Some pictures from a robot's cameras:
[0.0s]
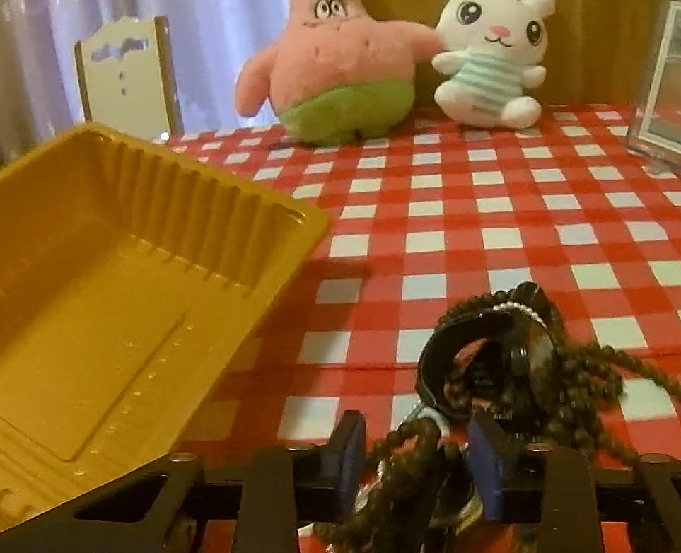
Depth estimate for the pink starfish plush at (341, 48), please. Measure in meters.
0.51
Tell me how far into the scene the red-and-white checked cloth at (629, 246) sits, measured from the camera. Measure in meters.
0.33
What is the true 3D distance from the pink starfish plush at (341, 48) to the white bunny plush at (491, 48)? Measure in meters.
0.16
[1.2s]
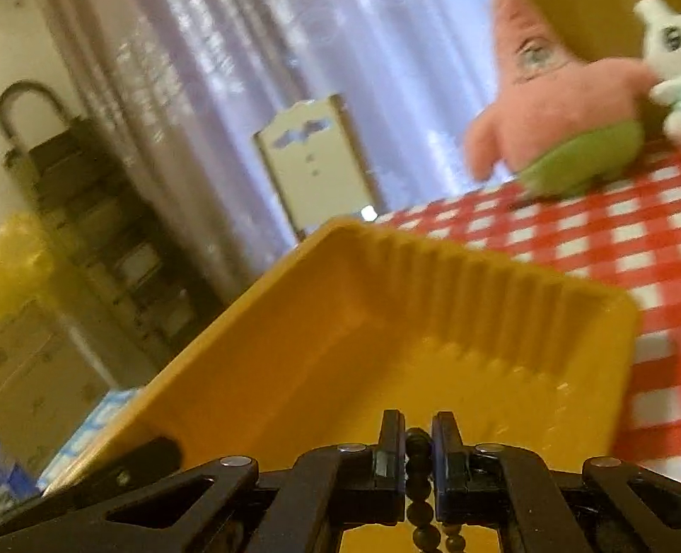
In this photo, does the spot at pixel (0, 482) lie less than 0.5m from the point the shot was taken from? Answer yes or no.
no
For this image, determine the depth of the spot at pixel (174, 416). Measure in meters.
0.27
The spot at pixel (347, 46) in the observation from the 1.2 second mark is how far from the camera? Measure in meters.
1.53
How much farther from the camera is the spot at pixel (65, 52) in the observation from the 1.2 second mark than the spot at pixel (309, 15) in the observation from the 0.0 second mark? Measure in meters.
1.49
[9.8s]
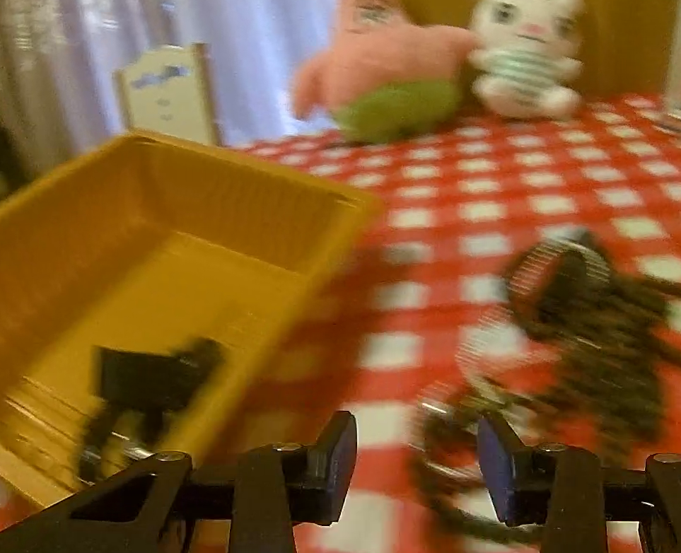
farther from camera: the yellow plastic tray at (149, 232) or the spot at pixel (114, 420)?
yellow plastic tray at (149, 232)
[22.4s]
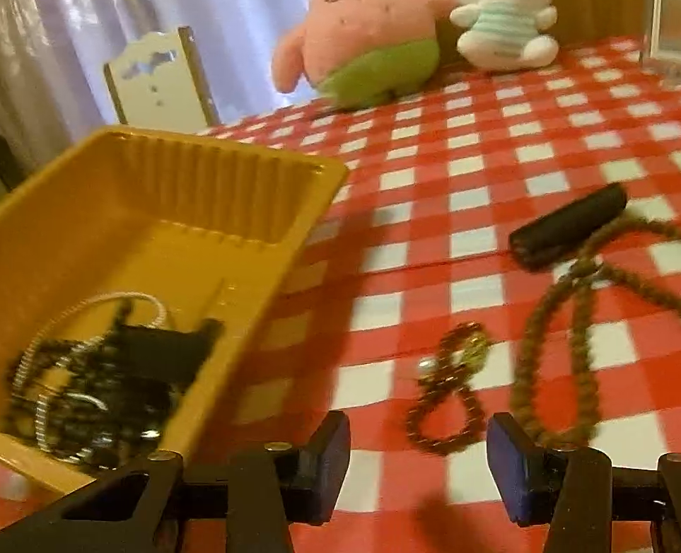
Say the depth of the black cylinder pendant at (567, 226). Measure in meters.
0.26
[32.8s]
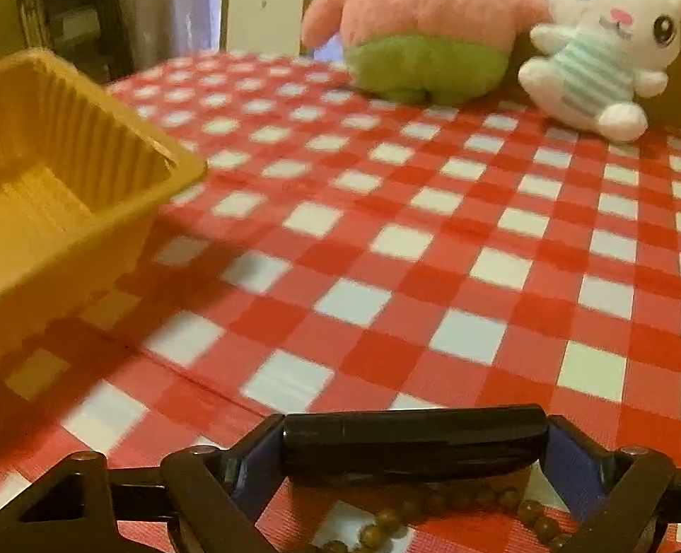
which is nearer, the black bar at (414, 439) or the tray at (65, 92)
black bar
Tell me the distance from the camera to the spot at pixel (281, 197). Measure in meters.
0.33
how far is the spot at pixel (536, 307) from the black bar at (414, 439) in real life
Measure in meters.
0.13
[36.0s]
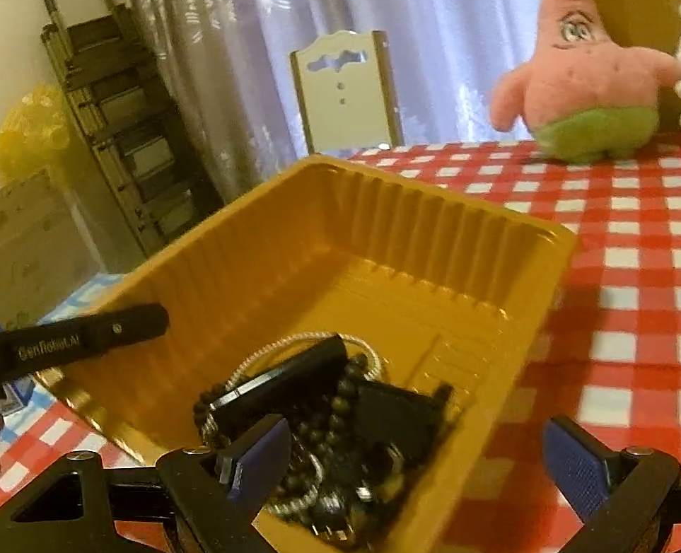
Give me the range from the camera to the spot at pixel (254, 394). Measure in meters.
0.26
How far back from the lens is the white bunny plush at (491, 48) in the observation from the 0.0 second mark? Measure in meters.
0.50
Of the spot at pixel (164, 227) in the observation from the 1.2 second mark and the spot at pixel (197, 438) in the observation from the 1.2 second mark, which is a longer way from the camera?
spot at pixel (164, 227) in the observation from the 1.2 second mark
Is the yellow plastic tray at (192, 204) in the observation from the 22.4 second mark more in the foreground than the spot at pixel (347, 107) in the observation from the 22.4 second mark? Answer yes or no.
yes
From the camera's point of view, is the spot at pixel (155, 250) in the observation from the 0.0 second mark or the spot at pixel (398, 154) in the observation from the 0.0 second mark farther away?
spot at pixel (398, 154) in the observation from the 0.0 second mark
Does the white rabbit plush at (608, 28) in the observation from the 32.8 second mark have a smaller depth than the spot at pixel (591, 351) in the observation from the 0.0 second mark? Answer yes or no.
no
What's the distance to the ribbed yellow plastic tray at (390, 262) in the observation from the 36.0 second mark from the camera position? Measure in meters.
0.40
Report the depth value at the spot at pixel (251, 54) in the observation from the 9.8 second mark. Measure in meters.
1.54
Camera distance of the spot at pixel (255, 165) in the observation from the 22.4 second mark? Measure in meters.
0.37
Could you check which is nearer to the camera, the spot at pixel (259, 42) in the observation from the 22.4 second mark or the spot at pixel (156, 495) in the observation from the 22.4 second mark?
spot at pixel (156, 495) in the observation from the 22.4 second mark
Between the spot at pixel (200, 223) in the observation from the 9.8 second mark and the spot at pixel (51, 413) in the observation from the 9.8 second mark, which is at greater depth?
spot at pixel (200, 223) in the observation from the 9.8 second mark
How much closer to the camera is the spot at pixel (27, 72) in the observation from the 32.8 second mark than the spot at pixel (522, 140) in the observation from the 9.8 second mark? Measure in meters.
0.23
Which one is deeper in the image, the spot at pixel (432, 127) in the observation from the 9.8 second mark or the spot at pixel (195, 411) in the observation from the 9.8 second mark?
spot at pixel (432, 127) in the observation from the 9.8 second mark
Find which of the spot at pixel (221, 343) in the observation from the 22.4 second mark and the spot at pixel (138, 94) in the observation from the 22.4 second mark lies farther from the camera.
spot at pixel (138, 94) in the observation from the 22.4 second mark
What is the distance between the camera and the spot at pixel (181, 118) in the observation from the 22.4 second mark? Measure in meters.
1.60
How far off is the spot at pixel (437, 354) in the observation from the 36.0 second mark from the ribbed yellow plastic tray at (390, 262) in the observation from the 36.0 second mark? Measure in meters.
0.10
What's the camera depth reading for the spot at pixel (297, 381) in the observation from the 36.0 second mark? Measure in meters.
0.26
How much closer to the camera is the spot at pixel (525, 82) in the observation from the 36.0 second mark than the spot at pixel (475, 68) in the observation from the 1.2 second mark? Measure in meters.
0.88
